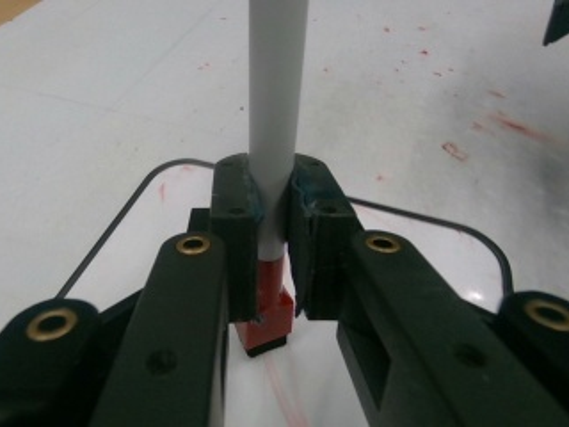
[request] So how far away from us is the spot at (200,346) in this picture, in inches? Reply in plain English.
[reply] The distance between the lens and the spot at (200,346) is 2.1 inches.
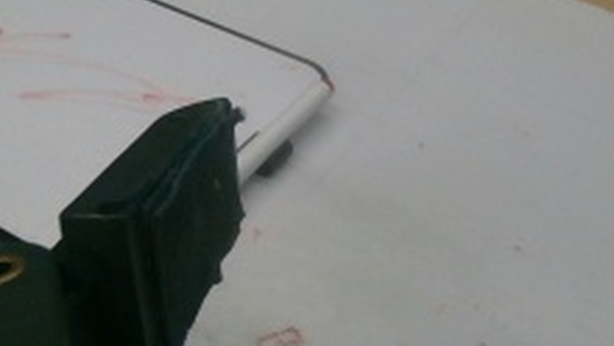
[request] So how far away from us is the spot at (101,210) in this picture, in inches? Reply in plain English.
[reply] The distance between the lens and the spot at (101,210) is 2.9 inches.
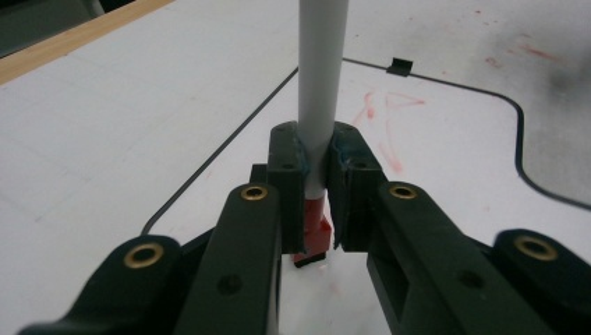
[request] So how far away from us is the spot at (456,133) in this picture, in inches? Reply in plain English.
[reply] The distance between the lens and the spot at (456,133) is 7.3 inches.
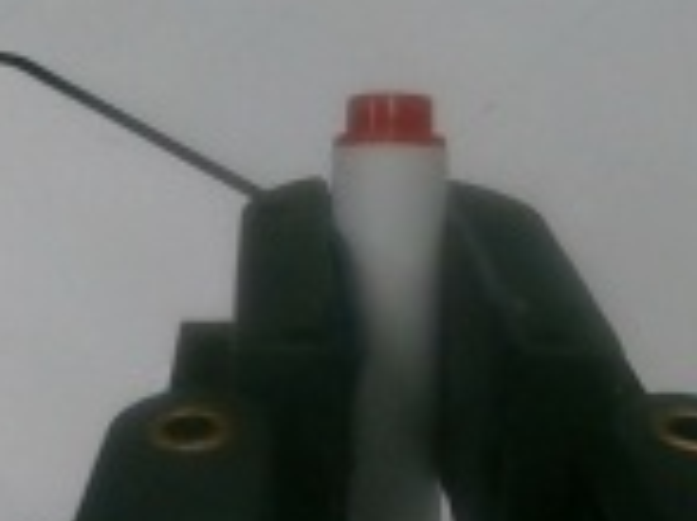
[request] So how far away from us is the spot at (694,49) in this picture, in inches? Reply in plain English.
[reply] The distance between the lens and the spot at (694,49) is 9.7 inches.
